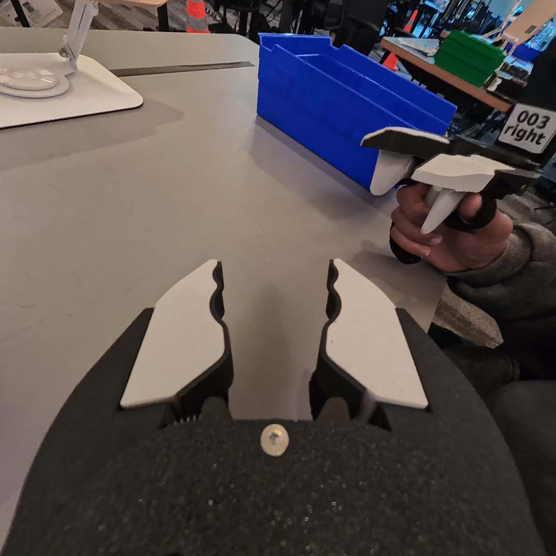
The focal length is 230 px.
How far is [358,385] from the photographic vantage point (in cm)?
6.4

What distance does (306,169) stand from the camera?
0.37 meters

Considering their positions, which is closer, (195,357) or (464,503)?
(464,503)

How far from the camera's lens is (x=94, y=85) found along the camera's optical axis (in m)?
0.34

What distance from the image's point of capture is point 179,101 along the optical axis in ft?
1.25

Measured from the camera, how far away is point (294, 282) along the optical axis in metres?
0.24

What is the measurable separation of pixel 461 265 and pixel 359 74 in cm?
42.2

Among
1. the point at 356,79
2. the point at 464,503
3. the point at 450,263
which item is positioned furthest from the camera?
the point at 356,79

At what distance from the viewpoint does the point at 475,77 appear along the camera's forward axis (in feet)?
3.82

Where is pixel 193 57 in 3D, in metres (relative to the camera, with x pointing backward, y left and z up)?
(-0.493, 0.178, 0.466)

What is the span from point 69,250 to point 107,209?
2.19 inches

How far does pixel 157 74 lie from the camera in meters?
0.41

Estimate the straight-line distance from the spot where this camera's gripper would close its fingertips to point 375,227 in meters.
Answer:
0.24

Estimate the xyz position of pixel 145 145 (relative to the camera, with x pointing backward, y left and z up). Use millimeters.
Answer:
(-300, 171, 170)

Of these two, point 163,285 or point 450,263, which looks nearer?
point 163,285

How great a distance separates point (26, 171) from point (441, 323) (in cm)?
155.1

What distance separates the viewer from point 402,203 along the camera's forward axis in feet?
0.79

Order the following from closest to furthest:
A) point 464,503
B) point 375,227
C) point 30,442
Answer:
point 464,503, point 30,442, point 375,227

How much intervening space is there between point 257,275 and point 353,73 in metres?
0.48

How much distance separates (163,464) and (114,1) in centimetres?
41.4

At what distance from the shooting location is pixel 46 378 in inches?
5.92

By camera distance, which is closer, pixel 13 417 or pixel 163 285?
pixel 13 417

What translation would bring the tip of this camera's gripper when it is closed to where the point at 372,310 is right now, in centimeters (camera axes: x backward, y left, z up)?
(5.4, -3.7, -2.2)

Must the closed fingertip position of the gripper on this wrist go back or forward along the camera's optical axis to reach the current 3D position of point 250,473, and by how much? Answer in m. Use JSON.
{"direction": "back", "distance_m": 0.099}

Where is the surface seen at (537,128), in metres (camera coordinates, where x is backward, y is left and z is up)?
(-0.196, -0.218, 0.126)

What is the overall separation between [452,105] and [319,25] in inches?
141.51

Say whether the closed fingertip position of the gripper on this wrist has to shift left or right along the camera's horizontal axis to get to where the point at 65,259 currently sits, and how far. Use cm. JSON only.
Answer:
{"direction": "left", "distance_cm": 17.6}
